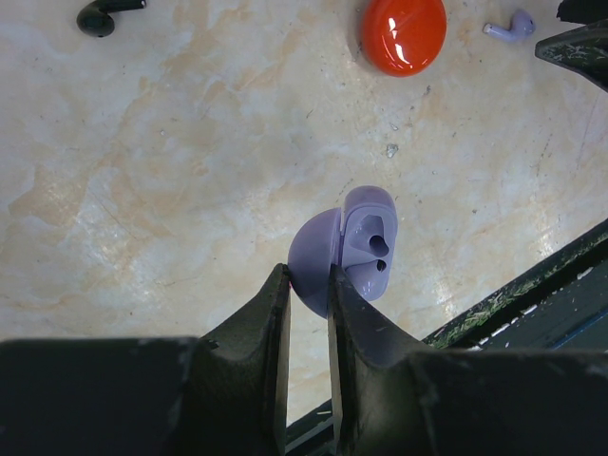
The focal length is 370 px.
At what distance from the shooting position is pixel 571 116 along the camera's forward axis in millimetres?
277

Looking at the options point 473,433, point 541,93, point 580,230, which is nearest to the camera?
point 473,433

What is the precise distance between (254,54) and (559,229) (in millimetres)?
287

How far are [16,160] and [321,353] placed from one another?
23.1cm

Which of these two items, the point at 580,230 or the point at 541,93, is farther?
the point at 580,230

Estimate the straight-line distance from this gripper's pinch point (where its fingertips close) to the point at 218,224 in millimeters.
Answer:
101

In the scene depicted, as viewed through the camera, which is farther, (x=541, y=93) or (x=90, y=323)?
(x=541, y=93)

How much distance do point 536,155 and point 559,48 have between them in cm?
9.5

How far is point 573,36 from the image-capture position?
7.66 inches

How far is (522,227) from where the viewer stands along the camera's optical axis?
0.996 feet

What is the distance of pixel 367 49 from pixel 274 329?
0.18 m

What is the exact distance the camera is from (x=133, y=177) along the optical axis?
0.21m

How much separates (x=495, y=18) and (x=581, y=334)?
12.48 inches

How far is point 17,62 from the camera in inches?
6.83

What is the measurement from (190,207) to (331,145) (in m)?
0.09

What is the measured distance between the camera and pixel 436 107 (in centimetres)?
24.3

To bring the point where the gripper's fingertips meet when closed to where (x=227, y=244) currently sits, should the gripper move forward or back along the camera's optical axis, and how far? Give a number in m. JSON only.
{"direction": "forward", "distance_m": 0.087}

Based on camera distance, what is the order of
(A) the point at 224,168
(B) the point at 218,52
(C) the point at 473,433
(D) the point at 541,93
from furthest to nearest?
(D) the point at 541,93
(A) the point at 224,168
(B) the point at 218,52
(C) the point at 473,433

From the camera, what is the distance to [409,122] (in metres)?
0.24

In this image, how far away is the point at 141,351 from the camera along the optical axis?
0.112 feet

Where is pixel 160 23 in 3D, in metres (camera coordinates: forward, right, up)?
(0.184, -0.074, 0.103)

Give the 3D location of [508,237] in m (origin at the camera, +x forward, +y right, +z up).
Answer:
(0.303, 0.164, -0.008)

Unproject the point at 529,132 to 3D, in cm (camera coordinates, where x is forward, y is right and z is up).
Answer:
(27.1, 16.3, 7.1)

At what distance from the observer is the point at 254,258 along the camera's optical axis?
24.4 cm

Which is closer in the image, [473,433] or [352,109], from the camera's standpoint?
[473,433]

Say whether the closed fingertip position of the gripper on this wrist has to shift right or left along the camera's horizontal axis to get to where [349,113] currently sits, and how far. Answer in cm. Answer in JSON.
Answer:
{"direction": "right", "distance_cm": 2.4}

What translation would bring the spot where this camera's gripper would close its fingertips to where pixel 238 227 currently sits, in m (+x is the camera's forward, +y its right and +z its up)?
(0.085, -0.045, 0.020)
